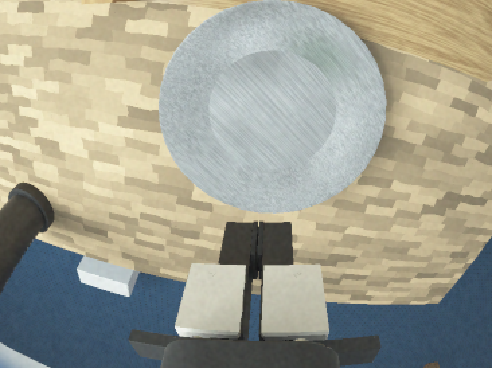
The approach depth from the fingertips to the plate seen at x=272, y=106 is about 7.3 in.
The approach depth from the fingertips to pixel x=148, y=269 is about 7.5 in.
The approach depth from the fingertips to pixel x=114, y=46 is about 7.4 in.
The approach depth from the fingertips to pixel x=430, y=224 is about 7.8 in.
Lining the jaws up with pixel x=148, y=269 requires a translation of 7.9 in to the left and 10.5 in down.
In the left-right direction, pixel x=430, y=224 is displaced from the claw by 9.6 in to the right.
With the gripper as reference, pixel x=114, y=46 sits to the left.
